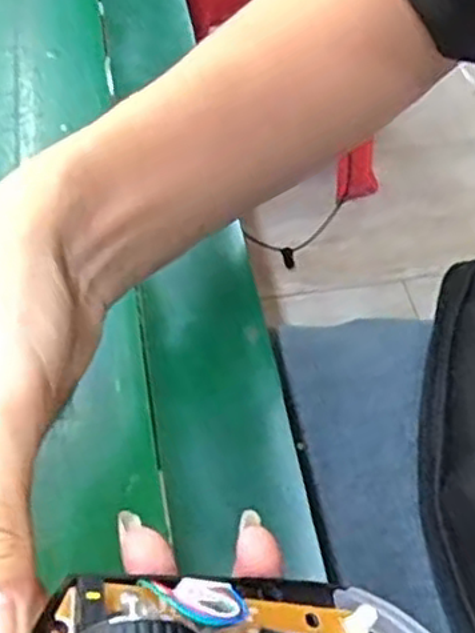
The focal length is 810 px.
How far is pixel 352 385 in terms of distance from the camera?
1.465ft

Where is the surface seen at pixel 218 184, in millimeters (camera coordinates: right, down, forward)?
(-7, -47, 287)

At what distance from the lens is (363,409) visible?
0.43 meters

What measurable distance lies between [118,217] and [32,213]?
0.03m

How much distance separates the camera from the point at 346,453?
42.7 cm

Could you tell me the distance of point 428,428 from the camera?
14.71 inches

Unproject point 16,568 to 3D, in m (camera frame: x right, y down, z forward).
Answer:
(-0.047, 0.054, 0.173)

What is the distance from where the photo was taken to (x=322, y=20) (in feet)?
1.06

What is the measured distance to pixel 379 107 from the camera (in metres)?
0.35

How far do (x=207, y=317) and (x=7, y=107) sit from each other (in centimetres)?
18.1

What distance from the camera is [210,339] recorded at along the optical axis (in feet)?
1.12

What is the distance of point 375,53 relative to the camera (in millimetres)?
332

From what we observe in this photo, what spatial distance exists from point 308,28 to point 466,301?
16.3 cm

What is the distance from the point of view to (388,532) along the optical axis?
0.40 metres

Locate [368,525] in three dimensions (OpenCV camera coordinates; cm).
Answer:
(6.2, 10.1, 40.6)
